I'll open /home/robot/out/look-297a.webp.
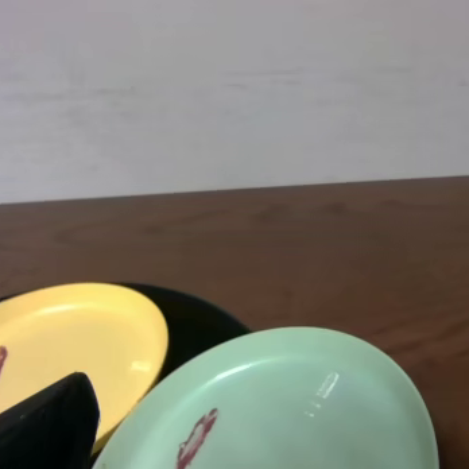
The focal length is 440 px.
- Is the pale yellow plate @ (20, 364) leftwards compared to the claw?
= yes
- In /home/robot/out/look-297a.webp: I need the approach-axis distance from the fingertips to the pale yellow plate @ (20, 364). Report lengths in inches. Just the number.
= 7.2
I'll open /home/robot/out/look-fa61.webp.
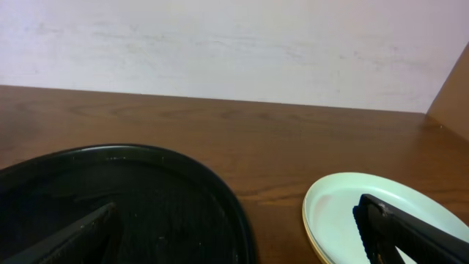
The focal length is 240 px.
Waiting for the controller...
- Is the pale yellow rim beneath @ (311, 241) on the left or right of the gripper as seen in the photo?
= right
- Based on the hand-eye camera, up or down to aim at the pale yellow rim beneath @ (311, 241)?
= down
